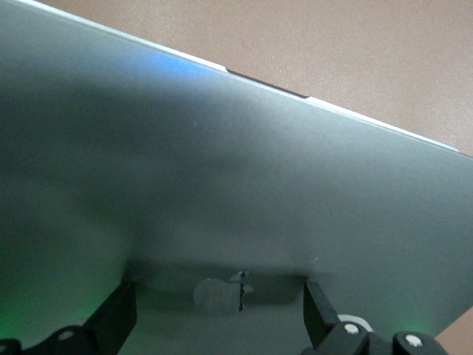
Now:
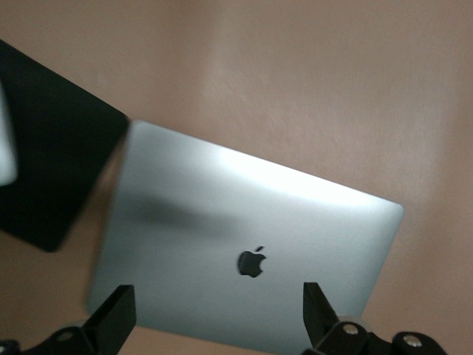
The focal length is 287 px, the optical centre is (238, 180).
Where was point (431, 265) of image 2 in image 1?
out of view
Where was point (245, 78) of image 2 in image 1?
out of view
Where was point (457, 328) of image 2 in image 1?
out of view
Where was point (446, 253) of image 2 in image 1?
out of view
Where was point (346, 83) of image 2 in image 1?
out of view
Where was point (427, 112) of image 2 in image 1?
out of view
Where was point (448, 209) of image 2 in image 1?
out of view
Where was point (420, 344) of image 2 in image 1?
on the gripper
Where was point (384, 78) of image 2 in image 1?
out of view
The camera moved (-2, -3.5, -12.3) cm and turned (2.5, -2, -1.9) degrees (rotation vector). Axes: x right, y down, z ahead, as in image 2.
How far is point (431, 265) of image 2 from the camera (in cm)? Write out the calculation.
Match in image 1: out of view, so can't triangulate
Depth ≈ 34.7 cm
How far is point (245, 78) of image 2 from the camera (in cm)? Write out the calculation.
Match in image 1: out of view, so can't triangulate
Depth ≈ 28.5 cm
